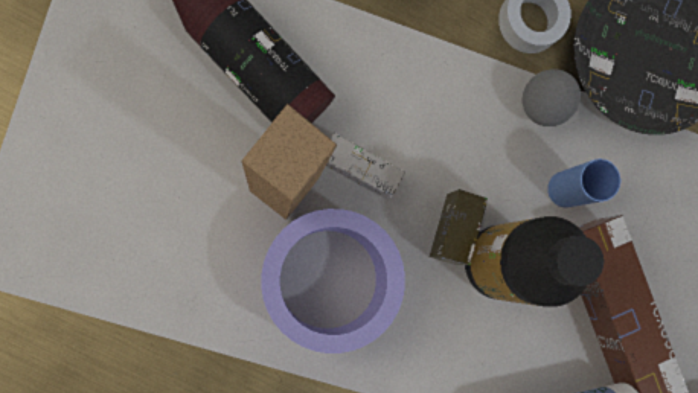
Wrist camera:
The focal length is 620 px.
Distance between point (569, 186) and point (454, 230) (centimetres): 9.5 centimetres
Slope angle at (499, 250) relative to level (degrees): 90 deg
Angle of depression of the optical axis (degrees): 80 deg
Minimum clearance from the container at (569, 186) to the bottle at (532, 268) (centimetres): 3.6 centimetres
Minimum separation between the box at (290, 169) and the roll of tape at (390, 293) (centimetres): 0.6 centimetres
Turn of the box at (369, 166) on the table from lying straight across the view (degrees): 28 deg
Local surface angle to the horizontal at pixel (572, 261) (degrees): 0 deg
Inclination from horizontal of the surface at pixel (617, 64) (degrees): 0 deg
